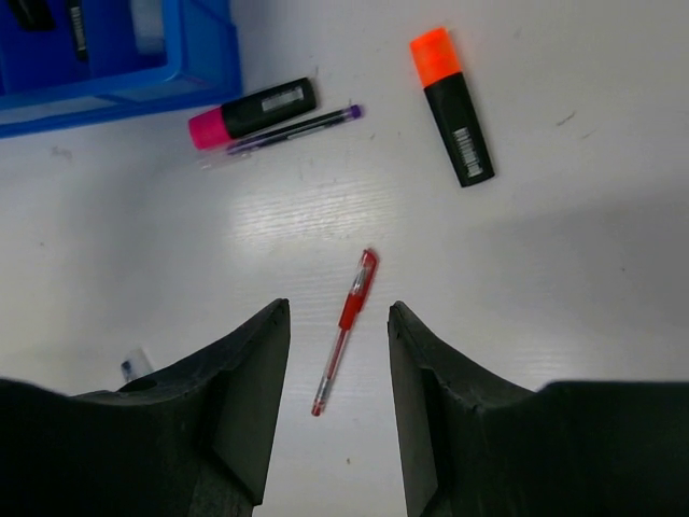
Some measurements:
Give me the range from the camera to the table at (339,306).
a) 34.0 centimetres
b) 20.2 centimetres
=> a) 34.0 centimetres
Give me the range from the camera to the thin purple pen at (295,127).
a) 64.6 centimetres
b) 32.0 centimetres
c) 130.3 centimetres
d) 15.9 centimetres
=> b) 32.0 centimetres
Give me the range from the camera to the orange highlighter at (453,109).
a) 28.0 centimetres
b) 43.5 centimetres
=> a) 28.0 centimetres
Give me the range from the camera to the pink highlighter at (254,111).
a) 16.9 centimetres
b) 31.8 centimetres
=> b) 31.8 centimetres
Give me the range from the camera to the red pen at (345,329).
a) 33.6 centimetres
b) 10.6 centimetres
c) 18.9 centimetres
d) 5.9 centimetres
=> a) 33.6 centimetres
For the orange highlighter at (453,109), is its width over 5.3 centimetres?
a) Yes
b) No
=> b) No
